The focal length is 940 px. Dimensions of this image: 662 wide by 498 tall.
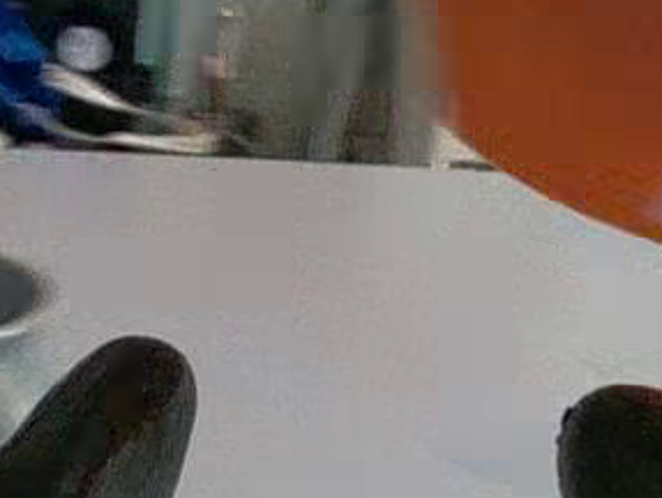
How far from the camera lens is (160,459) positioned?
0.094m

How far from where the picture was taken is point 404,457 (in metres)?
0.382

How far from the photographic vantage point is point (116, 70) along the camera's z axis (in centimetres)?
108.8

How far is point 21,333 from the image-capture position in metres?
0.261

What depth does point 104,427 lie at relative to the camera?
0.080 metres

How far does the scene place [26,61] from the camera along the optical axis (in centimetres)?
93.1
